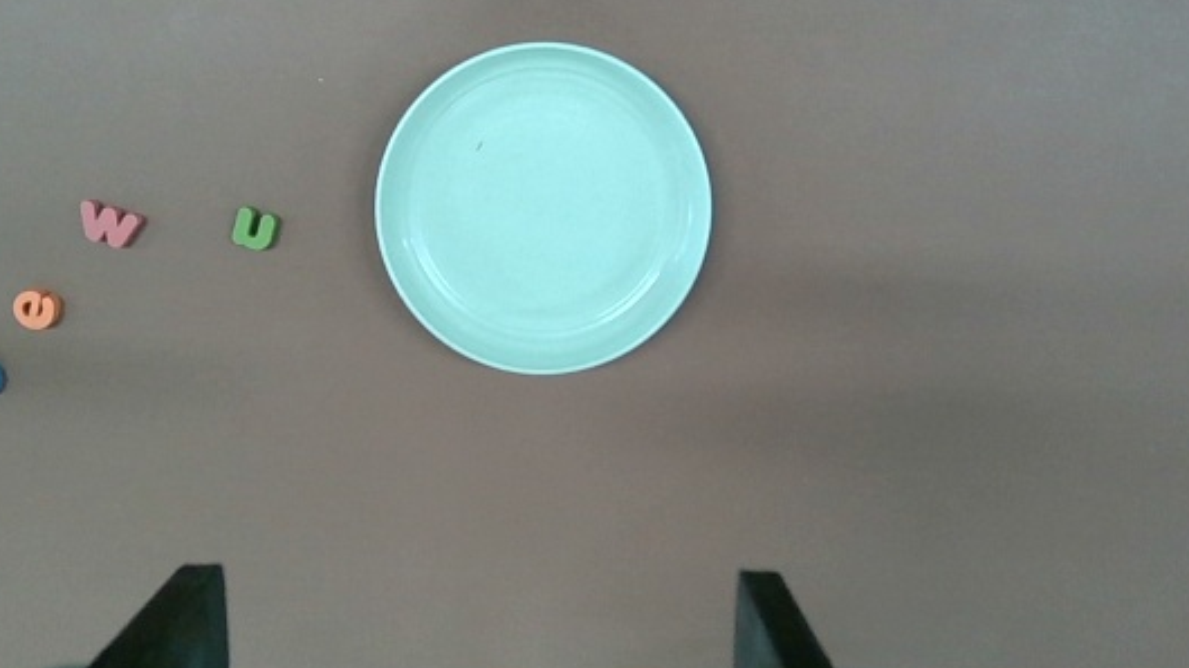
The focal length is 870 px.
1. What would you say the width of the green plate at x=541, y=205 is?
Something like 7.9 in.
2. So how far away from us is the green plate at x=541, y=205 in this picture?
Somewhere near 21.0 in.
